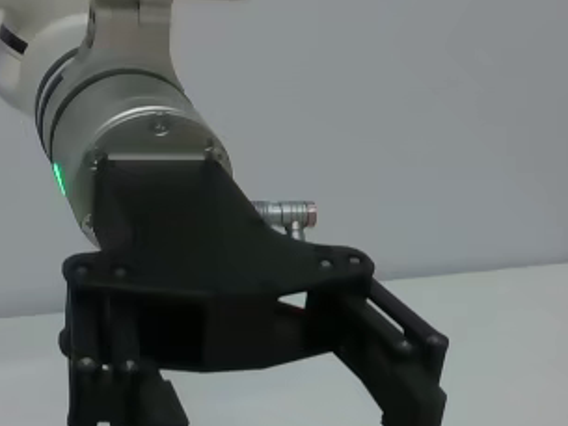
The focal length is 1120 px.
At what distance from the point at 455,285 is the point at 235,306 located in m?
0.614

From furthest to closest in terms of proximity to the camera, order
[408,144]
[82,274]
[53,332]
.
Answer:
1. [408,144]
2. [53,332]
3. [82,274]

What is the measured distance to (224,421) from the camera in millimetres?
675

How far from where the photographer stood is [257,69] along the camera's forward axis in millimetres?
855

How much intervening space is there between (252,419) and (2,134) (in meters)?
0.293

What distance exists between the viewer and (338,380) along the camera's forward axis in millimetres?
730

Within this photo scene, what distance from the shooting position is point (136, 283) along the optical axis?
30.5 cm

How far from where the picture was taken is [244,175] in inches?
34.47

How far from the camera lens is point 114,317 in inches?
11.91

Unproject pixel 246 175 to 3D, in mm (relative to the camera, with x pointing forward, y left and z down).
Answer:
(876, 29, -29)

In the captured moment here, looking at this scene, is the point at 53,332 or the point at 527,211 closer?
the point at 53,332

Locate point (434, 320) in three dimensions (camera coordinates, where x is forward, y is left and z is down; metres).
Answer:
(0.830, -0.111, 0.080)

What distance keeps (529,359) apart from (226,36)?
1.055 ft

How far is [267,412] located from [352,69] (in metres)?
0.305

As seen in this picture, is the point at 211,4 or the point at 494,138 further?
the point at 494,138

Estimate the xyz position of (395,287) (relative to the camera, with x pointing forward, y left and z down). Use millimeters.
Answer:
(900, -89, 60)

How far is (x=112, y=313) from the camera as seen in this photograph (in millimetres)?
303

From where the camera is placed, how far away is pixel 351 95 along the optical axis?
878 millimetres

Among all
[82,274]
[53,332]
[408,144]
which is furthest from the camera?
[408,144]

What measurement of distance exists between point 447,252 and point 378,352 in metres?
0.623

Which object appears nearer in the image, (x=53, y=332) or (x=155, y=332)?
(x=155, y=332)

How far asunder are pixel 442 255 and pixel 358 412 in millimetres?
279

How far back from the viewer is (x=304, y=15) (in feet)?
2.797
